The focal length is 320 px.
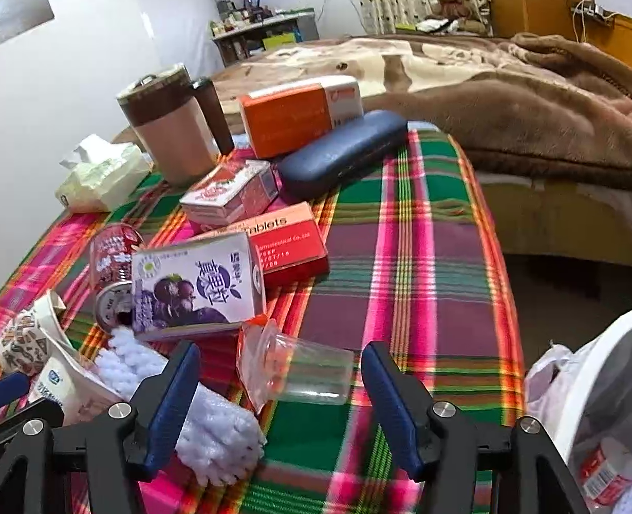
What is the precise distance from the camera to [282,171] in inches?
10.53

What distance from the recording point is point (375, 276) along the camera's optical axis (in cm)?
19.2

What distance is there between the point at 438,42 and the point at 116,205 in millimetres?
1516

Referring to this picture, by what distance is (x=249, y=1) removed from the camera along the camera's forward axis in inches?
76.64

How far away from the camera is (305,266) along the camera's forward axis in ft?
0.637

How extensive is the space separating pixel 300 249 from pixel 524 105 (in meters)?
0.499

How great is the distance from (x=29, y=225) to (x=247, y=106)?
51.77 inches

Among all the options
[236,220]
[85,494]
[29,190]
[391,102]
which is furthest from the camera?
[29,190]

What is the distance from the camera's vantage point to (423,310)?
0.547 ft

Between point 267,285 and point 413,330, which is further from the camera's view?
point 267,285

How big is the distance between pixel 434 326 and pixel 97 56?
183.4 cm

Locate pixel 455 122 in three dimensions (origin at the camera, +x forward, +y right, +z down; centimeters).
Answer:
(45.2, 23.4, -22.0)

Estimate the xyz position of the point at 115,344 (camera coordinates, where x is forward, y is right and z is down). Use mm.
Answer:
(151, -115, 50)

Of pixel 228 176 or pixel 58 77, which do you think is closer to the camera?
pixel 228 176

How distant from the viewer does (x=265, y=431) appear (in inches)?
5.32

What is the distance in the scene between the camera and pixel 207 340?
0.585ft

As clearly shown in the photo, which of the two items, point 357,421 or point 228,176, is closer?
point 357,421

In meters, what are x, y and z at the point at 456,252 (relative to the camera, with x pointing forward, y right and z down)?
(0.193, 0.092, -0.004)

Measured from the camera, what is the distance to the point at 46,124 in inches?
36.55

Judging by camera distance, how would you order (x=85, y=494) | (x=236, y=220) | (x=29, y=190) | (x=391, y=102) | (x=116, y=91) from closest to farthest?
(x=85, y=494) → (x=236, y=220) → (x=391, y=102) → (x=29, y=190) → (x=116, y=91)

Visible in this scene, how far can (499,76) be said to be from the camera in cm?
51.0

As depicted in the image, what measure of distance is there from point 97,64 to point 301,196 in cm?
166.0

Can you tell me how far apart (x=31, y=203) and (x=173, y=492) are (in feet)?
4.726
